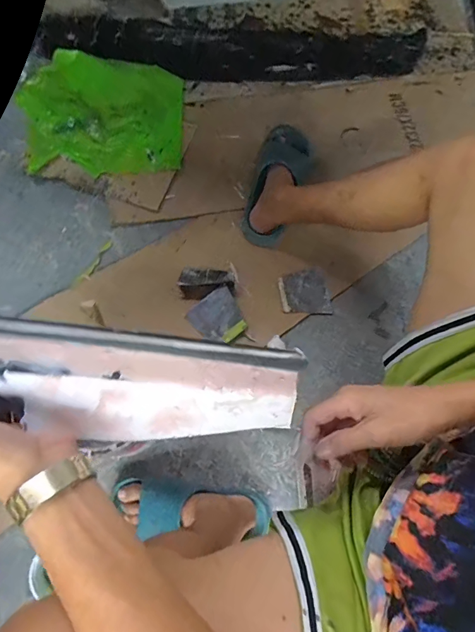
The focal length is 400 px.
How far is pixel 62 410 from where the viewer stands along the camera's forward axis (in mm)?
320

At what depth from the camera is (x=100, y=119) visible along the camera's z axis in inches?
35.87

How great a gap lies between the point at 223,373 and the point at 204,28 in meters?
1.091

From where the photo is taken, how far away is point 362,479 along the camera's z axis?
42.3 centimetres

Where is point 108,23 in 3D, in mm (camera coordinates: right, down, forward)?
(-333, -759, 1026)

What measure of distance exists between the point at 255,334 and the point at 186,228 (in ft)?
0.923

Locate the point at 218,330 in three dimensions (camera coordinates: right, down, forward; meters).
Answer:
(-0.038, 0.028, 0.780)

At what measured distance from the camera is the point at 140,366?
1.057ft

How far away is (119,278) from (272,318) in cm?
32.7

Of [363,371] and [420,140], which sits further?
[420,140]

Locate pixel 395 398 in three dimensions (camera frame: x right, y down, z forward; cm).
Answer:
(13.9, 7.3, 34.8)

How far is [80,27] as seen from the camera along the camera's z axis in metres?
1.032

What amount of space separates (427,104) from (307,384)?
0.761 meters

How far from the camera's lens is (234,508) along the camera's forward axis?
60.6 centimetres

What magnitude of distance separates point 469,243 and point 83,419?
1.524 feet

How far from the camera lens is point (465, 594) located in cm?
26.5

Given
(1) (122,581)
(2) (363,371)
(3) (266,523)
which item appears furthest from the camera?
(2) (363,371)

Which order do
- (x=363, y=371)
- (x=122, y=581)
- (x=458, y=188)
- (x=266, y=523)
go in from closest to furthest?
(x=122, y=581), (x=458, y=188), (x=266, y=523), (x=363, y=371)

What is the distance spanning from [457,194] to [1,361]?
0.507 meters

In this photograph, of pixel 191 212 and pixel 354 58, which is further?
pixel 354 58

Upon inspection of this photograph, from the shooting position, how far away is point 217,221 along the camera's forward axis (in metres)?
0.862

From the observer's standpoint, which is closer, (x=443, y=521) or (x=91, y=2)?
(x=443, y=521)

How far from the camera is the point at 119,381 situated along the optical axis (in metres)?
0.318
